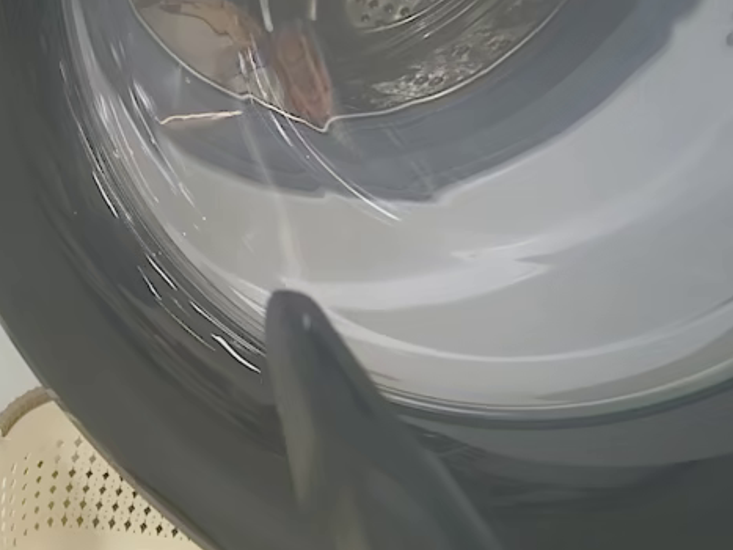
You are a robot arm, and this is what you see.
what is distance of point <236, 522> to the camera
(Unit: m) About 0.335 m.
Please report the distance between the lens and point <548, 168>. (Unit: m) About 0.468 m.
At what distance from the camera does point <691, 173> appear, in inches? About 18.5 in.
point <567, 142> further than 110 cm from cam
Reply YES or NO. NO.
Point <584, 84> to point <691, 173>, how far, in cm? About 8.0 cm.
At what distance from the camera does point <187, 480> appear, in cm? About 33.8 cm.
